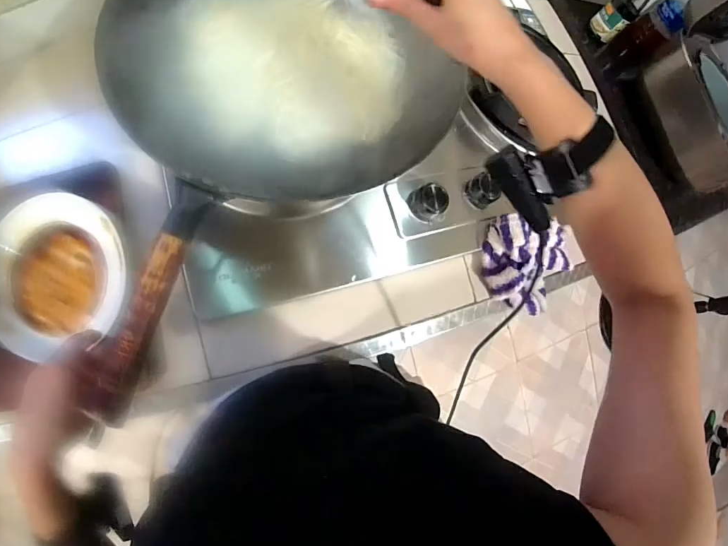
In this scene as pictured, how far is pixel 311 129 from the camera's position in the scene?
430 millimetres

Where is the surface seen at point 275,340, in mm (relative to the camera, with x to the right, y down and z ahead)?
(-105, 81, 505)

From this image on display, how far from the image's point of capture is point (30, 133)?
1.474 feet

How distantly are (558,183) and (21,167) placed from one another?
0.62 m

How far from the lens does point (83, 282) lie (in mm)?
419

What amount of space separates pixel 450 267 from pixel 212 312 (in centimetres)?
32.2

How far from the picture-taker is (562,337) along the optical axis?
1.60m

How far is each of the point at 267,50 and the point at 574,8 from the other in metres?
0.80

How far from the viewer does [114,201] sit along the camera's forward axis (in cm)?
46.1

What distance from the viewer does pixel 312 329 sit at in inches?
20.15

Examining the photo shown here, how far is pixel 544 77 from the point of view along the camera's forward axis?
10.00 inches

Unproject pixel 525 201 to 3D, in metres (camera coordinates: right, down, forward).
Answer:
(0.129, -0.056, 0.323)

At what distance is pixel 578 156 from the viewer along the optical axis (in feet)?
0.86

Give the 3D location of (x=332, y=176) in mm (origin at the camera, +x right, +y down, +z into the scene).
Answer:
(-25, -80, 350)

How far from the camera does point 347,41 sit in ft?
1.50
